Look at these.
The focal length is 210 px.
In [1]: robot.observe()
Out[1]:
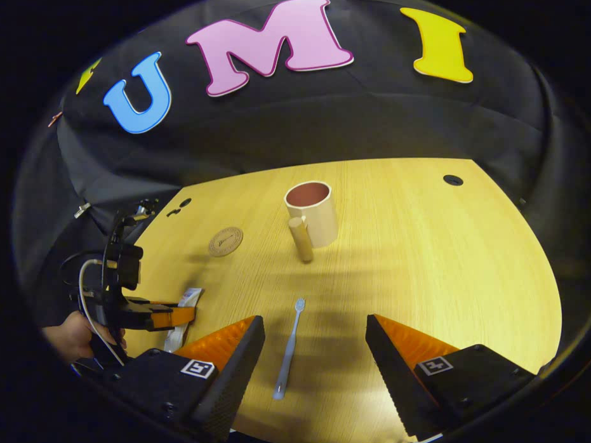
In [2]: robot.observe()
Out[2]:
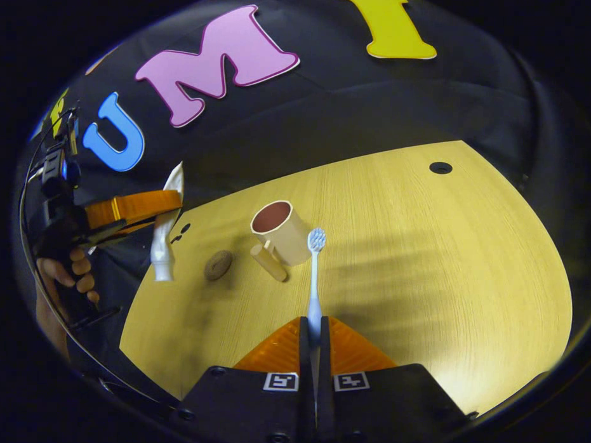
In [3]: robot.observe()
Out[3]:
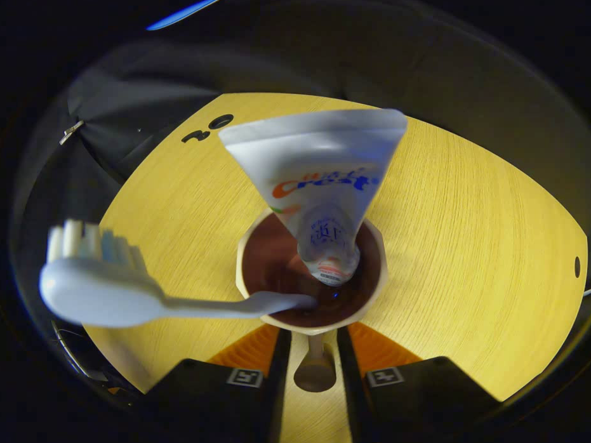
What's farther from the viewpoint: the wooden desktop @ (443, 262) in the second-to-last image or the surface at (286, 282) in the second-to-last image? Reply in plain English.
My answer is the surface at (286, 282) in the second-to-last image.
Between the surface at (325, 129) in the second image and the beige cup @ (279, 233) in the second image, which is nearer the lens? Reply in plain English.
The beige cup @ (279, 233) in the second image is the nearer one.
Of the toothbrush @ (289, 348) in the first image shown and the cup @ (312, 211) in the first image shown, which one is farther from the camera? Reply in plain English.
The cup is the farther one.
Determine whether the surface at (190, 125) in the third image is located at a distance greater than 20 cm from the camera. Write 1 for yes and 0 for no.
1
